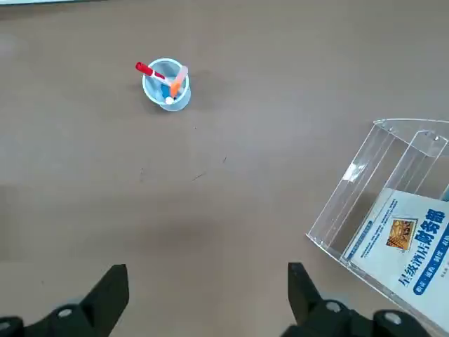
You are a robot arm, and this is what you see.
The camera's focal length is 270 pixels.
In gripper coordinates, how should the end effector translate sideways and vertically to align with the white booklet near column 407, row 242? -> Right: 31.9 centimetres and down: 10.5 centimetres
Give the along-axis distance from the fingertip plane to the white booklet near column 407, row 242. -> 29.8 centimetres
